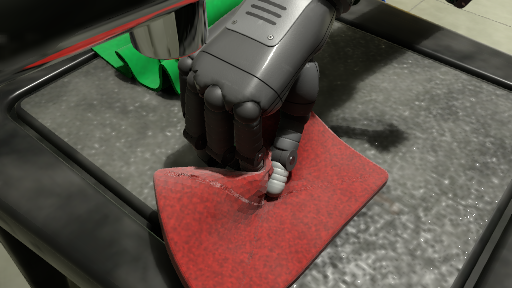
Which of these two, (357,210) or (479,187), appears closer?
(357,210)

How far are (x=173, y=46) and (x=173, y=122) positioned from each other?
227mm

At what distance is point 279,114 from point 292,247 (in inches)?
3.54

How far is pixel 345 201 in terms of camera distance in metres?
0.273

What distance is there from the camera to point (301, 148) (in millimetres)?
296

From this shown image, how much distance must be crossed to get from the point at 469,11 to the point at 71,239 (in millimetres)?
1353

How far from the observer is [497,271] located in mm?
250

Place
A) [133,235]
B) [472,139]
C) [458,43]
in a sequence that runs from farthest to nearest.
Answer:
[458,43] → [472,139] → [133,235]

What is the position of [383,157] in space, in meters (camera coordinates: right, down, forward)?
(0.089, 0.009, 0.311)

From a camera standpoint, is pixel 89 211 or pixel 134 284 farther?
pixel 89 211

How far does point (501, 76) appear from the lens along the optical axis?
0.375m

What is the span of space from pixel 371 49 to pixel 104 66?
0.236 meters

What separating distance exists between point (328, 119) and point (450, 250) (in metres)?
0.126

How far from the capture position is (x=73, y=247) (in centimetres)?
26.2

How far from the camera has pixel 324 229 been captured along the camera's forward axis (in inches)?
10.21

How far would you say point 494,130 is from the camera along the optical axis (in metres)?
0.330

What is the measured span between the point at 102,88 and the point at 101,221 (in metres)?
0.133

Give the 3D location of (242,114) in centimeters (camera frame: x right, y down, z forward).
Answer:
(-0.7, -1.5, 22.2)

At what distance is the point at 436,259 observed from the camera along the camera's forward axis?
256 mm

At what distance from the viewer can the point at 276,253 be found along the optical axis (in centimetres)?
24.8

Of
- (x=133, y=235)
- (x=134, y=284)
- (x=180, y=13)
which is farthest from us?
(x=133, y=235)

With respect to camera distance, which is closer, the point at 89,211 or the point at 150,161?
the point at 89,211

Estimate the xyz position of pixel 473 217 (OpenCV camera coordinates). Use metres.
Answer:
(0.135, 0.045, 0.276)
